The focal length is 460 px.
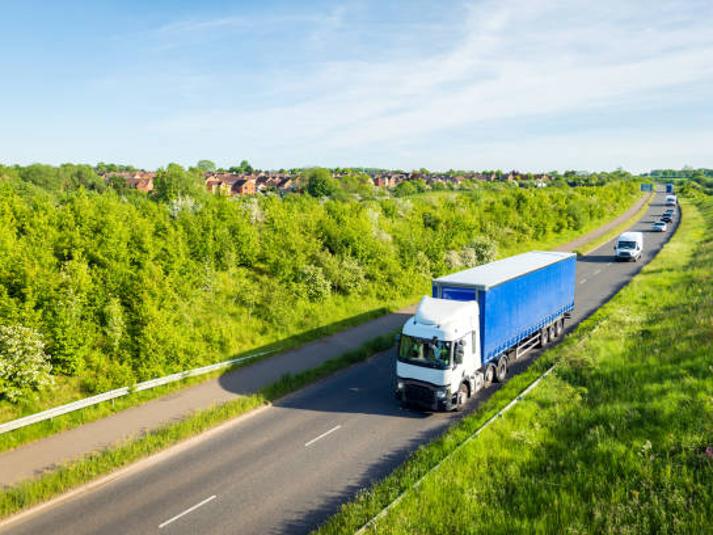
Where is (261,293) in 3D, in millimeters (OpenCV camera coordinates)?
(-4789, 1289, 22992)

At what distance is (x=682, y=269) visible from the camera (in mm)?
31830

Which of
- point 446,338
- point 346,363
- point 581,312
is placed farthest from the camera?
point 581,312

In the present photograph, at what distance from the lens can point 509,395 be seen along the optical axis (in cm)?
1408

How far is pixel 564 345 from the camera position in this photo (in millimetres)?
18317

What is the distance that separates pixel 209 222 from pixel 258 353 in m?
10.6

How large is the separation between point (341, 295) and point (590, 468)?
1796 centimetres

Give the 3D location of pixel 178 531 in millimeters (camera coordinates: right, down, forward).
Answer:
(-3564, 5297, 9106)

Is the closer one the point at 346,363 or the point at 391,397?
the point at 391,397

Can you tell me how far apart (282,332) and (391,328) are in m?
5.35

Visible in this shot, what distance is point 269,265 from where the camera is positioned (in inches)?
1017

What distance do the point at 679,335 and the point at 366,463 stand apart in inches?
482

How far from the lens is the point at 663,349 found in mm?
15378

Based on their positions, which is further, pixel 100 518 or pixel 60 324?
pixel 60 324

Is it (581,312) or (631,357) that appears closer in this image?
(631,357)

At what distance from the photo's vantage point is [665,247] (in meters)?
43.4

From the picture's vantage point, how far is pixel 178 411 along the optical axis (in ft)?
47.1

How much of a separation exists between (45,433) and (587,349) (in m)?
17.4

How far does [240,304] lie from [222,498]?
44.1 ft

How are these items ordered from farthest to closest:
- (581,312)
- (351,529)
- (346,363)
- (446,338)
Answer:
1. (581,312)
2. (346,363)
3. (446,338)
4. (351,529)

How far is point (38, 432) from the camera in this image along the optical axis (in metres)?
12.6

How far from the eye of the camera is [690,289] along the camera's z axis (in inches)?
959

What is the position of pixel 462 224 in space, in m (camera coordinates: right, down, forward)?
(9.22, -3.73, 40.75)
